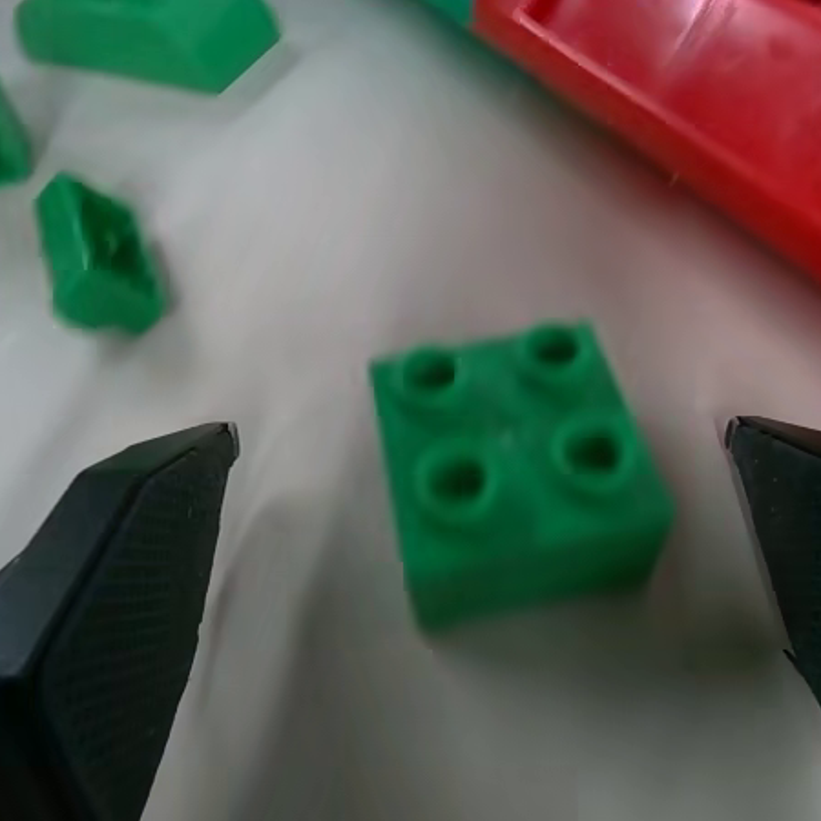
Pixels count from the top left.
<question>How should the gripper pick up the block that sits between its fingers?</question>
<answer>Close gently on its opposite sides.</answer>
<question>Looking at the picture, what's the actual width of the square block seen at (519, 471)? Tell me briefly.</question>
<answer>The square block seen at (519, 471): about 30 mm.</answer>
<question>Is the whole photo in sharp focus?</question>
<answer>No, the photo is soft and blurry, especially toward the top.</answer>
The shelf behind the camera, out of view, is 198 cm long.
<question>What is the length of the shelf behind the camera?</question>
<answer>198 cm</answer>
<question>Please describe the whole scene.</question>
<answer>A green toy block with four hollow studs sits on a pale surface between two dark gripper fingers. More green pieces lie toward the upper left, and part of a shiny red plastic object is at the upper right.</answer>
